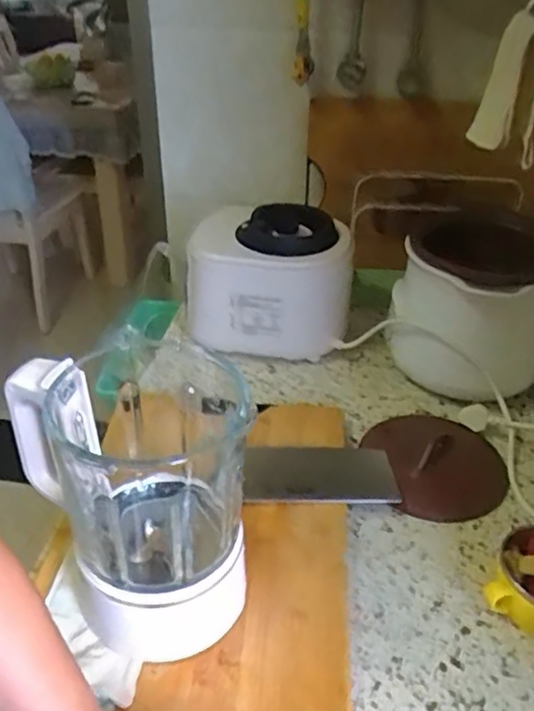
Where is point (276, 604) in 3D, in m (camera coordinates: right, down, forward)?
(0.008, 0.225, 0.564)

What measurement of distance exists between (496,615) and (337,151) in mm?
713

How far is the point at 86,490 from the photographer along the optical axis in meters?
0.47

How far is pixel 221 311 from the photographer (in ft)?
2.88

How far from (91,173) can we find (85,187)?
0.225ft

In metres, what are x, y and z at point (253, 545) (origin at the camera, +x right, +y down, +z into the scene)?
(-0.013, 0.190, 0.624)

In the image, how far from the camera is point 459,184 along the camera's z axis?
0.97 meters

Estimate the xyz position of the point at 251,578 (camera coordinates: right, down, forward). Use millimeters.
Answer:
(-15, 212, 593)

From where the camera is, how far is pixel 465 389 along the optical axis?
803 millimetres

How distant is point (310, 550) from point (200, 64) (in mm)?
775

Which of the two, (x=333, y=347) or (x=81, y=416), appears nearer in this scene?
(x=81, y=416)

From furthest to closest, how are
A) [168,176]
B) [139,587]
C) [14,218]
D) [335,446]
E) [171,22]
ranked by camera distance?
[14,218] > [168,176] > [171,22] > [335,446] > [139,587]

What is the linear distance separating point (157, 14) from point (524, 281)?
2.313 feet

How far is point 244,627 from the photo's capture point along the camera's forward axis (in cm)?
54.6

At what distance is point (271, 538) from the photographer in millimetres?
626

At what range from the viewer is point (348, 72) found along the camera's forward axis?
3.174 feet

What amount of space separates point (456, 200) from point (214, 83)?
0.43 meters

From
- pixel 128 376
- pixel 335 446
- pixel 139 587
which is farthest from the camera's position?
pixel 128 376

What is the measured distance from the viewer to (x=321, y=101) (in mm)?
981

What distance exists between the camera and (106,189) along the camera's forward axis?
8.136ft

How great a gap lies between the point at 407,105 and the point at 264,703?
35.47 inches

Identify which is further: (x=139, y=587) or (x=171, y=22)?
(x=171, y=22)

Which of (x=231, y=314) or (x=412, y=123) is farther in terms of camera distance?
(x=412, y=123)
